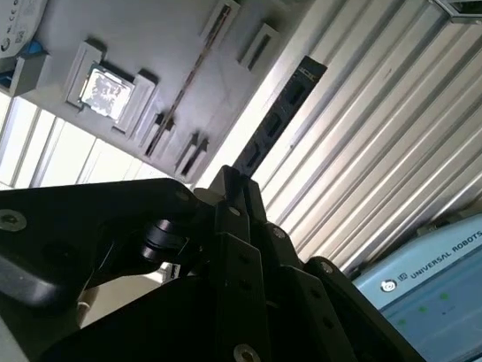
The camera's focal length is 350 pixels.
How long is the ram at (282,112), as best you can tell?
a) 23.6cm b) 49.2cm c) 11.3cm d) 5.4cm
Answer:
d
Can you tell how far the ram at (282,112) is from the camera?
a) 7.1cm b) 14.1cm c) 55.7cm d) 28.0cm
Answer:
b
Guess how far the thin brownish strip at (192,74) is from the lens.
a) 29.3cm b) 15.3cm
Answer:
a
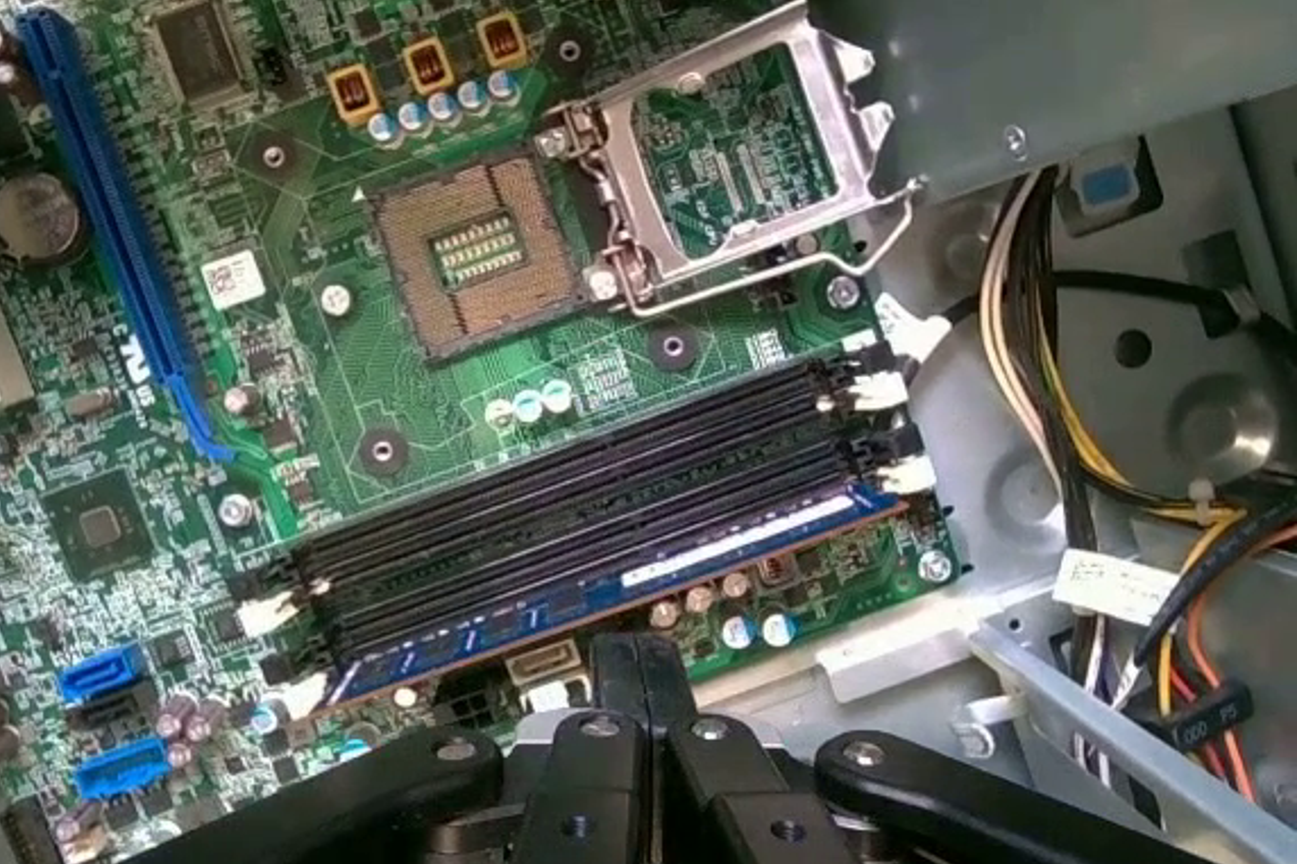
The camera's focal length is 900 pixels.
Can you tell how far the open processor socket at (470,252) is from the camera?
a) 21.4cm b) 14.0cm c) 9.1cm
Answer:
a
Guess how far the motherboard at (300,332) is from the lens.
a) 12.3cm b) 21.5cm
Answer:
b
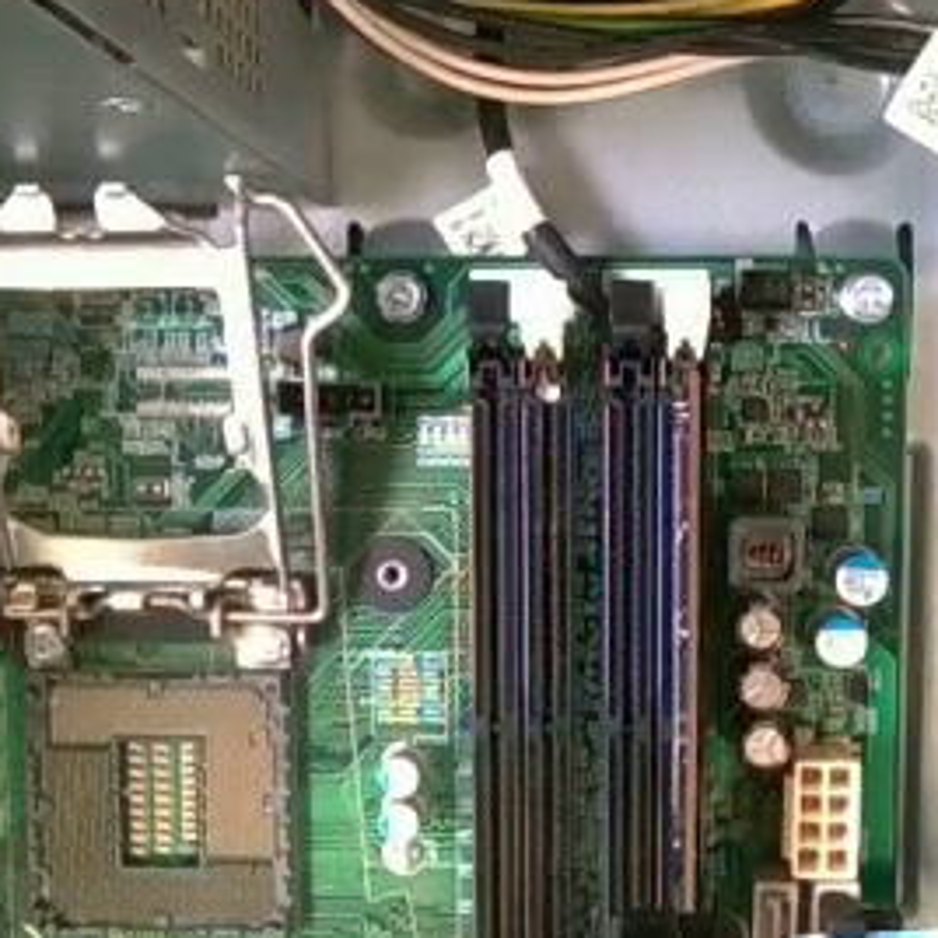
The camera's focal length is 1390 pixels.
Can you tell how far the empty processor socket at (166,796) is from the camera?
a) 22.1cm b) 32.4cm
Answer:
a
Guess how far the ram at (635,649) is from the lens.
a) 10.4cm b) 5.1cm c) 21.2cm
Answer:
c
